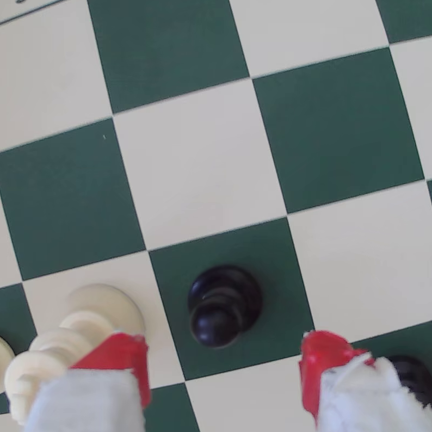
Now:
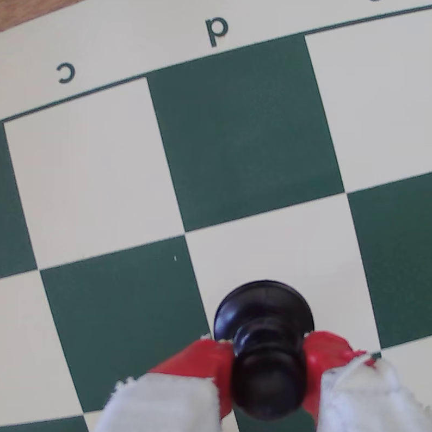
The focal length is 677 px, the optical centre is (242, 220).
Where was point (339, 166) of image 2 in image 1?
[245, 59]
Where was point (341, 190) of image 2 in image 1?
[247, 76]
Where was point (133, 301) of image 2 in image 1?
[69, 180]
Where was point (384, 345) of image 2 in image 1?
[290, 212]
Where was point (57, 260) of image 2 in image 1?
[6, 145]
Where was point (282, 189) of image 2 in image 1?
[196, 77]
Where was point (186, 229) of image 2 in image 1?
[114, 112]
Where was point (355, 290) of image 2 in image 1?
[261, 164]
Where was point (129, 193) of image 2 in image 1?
[68, 86]
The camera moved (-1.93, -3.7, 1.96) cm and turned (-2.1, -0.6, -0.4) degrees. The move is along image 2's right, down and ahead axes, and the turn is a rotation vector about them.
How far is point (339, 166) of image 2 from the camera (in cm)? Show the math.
In image 1: (245, 59)
Lens distortion: too large to triangulate
Depth by eye ≈ 15.2 cm
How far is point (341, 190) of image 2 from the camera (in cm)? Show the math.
In image 1: (247, 76)
Lens distortion: small
Corrected for the turn = (247, 76) rotated by (2.1, 0.6, 0.4) degrees = (255, 50)
Parallax in y = 50 - 190 = -140 px
Pixels from centre = 50 - 220 = -170 px
Depth = (focal length × move down - pixels from centre × move ahead) / parallax = (677 × (-3.7) - (-170) × 1.96) / (-140) = (-2504.9 - (-333.2)) / (-140) = -2171.7 / (-140) = 15.5 cm
